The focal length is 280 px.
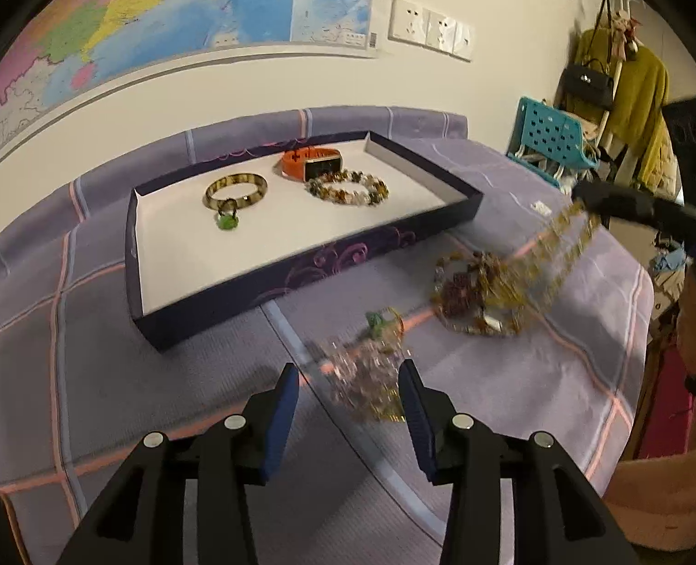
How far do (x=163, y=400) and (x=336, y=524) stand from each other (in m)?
0.106

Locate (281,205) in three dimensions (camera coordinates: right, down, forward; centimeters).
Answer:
(-5.9, -7.0, 24.2)

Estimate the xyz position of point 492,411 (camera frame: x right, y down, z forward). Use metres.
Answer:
(0.081, 0.071, 0.130)

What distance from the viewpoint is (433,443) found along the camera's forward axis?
0.068m

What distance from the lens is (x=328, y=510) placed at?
0.304 ft

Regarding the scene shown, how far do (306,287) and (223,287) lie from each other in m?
0.057

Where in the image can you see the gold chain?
(541, 252)

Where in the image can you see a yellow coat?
(640, 98)

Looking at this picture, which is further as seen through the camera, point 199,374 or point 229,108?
point 229,108

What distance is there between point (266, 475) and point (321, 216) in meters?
0.207

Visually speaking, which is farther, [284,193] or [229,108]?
[229,108]

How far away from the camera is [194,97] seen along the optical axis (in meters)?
0.267

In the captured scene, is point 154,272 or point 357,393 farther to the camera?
point 154,272

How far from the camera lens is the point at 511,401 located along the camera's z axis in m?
0.134

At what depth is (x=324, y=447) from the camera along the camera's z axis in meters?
0.114

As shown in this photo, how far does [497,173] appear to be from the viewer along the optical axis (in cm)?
37.6

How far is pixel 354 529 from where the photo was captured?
0.087m

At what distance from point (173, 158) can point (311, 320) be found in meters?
0.299

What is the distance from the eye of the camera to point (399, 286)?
0.190m
